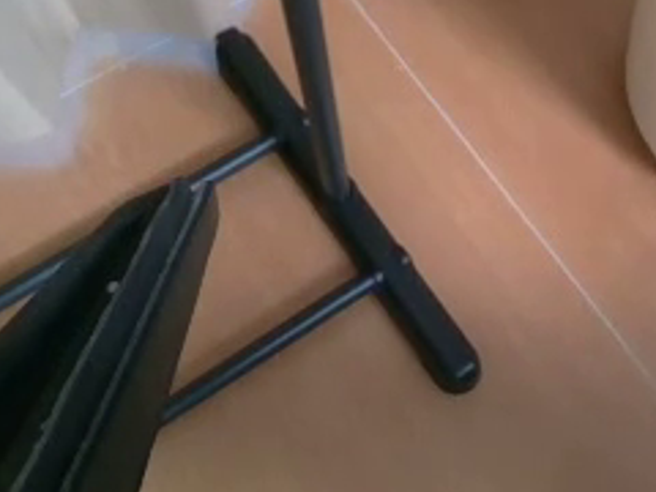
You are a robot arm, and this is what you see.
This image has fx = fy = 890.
the spot at pixel column 564, row 337 depth (from camera) (centimeters): 79.9
camera range to the spot at pixel column 187, row 444 (centimeters): 80.1
camera depth of the spot at pixel column 446, row 143 (centimeters): 88.1
range to the spot at pixel column 192, row 154 (centimeters): 89.9
the spot at pixel column 25, row 187 z-depth (centimeters): 90.2
the spot at pixel column 556, row 72 camera depth (centimeters): 89.6
the spot at pixel column 25, row 187 / the spot at pixel column 446, row 143 distance (centimeters): 40.3
